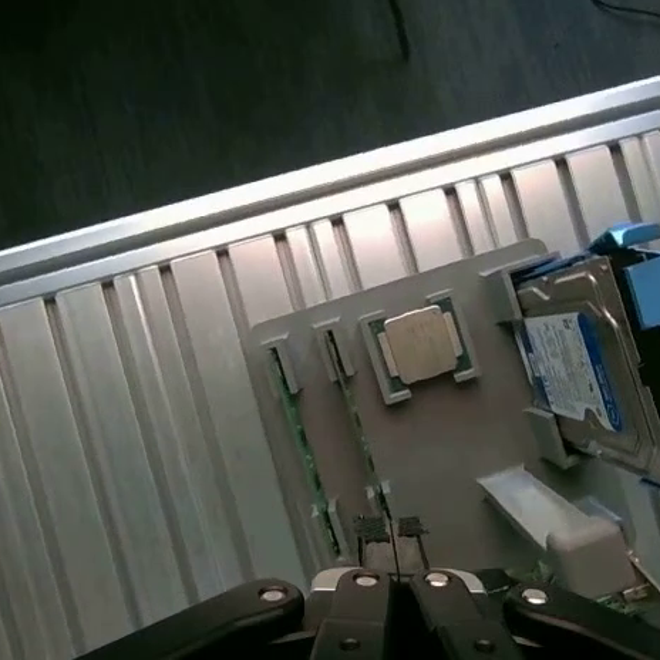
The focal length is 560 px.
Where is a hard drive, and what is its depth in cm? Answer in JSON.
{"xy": [605, 347], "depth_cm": 24.7}
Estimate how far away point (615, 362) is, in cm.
24.3
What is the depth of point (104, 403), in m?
0.370
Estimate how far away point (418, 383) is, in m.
0.368
